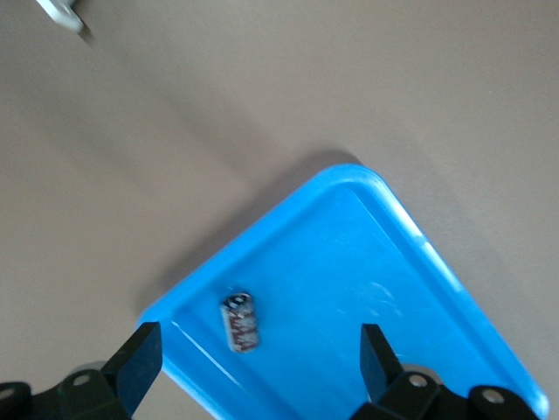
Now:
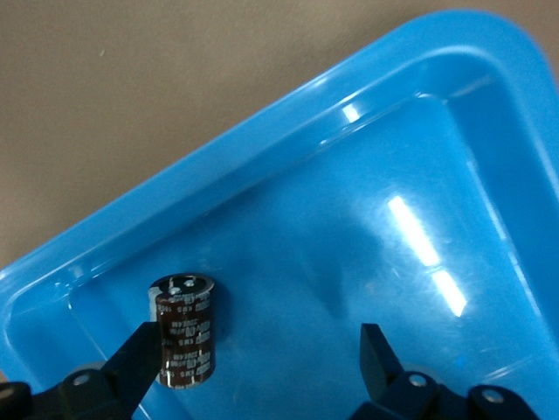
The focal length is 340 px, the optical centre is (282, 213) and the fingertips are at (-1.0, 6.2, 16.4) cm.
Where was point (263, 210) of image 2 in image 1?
[270, 257]
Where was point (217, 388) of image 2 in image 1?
[263, 350]
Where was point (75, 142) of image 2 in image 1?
[162, 238]
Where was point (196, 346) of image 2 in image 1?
[250, 331]
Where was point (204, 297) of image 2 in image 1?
[249, 306]
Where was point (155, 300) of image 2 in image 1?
[224, 311]
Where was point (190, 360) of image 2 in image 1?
[248, 338]
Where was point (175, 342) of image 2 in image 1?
[239, 330]
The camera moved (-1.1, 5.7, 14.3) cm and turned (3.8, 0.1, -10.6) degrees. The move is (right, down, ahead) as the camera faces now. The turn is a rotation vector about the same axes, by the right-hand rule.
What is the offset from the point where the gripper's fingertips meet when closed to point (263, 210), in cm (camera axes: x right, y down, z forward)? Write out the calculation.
Match in image 1: (270, 257)
Lens distortion: small
Corrected for the turn = (270, 257) rotated by (-3.8, -0.1, 10.6) degrees = (259, 277)
Parallax in y = 277 - 210 = 67 px
Pixels from centre = 277 - 213 = 64 px
Depth = (focal length * move down - pixels from centre * move ahead) / parallax = (340 * 5.7 - 64 * 14.3) / 67 = (1938 - 915.2) / 67 = 1022.8 / 67 = 15.3 cm
Right of the camera = (x - centre x) * depth / focal length = (263 - 282) * 15.3 / 340 = -0.9 cm
Down from the camera = (y - centre y) * depth / focal length = (210 - 213) * 15.3 / 340 = -0.1 cm
From the fingertips = (right, down, depth) - fingertips = (-0.9, -0.1, 15.3) - (-1.0, 6.2, 16.4) = (0.1, -6.3, -1.1) cm
Between the fingers? no
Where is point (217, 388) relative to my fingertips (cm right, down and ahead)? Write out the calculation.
Match in image 1: (263, 350)
Lens distortion: small
Corrected for the turn = (263, 350) rotated by (-3.8, -0.1, 10.6) degrees = (234, 371)
Parallax in x = 234 - 217 = 17 px
Pixels from centre = 234 - 282 = -48 px
Depth = (focal length * move right - pixels from centre * move ahead) / parallax = (340 * (-1.1) - (-48) * 14.3) / 17 = (-374 - (-686.4)) / 17 = 312.4 / 17 = 18.4 cm
Right of the camera = (x - centre x) * depth / focal length = (217 - 282) * 18.4 / 340 = -3.5 cm
Down from the camera = (y - centre y) * depth / focal length = (388 - 213) * 18.4 / 340 = 9.5 cm
From the fingertips = (right, down, depth) - fingertips = (-3.5, 9.5, 18.4) - (-1.0, 6.2, 16.4) = (-2.5, 3.3, 2.0) cm
Between the fingers? no
